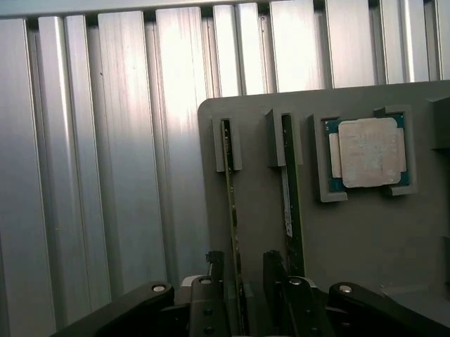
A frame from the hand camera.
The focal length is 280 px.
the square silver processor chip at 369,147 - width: 4.0 centimetres
